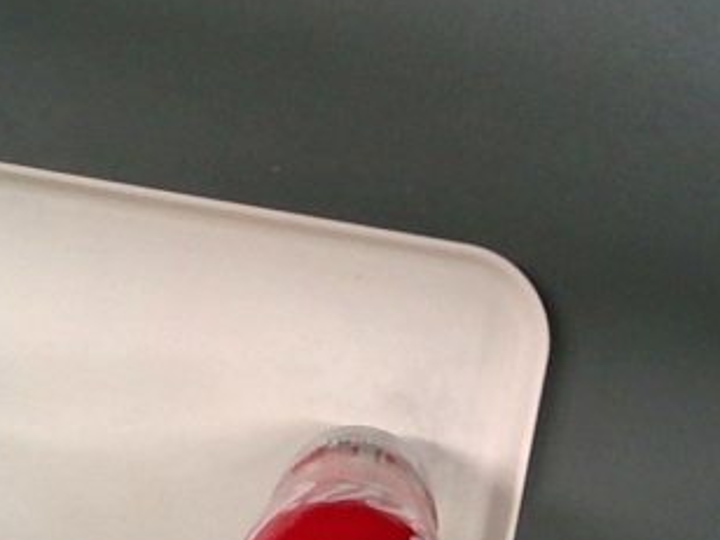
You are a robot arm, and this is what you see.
The estimated depth of the point at (662,127) from the camera is 332 millimeters.
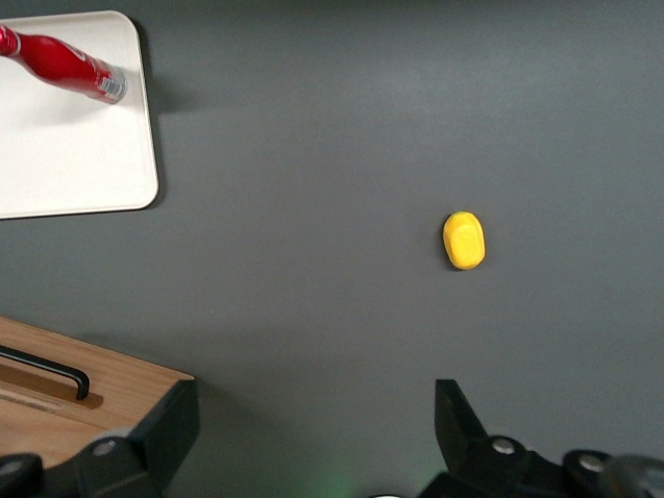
The estimated depth of the tray at pixel (63,154) from the camera is 572 millimeters.
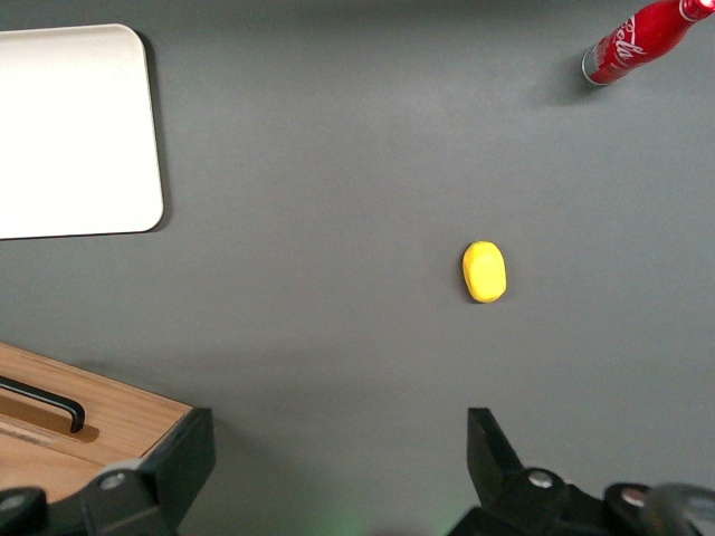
The estimated depth of the coke bottle at pixel (639,41) from the camera is 429 millimeters.
